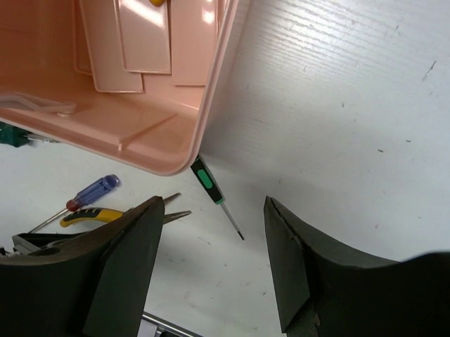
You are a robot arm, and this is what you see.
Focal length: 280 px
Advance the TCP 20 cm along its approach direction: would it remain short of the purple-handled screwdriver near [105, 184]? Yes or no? no
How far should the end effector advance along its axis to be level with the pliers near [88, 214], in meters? 0.079 m
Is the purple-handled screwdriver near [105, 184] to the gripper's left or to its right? left
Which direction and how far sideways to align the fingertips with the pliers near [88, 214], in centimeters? left: 15.1 cm
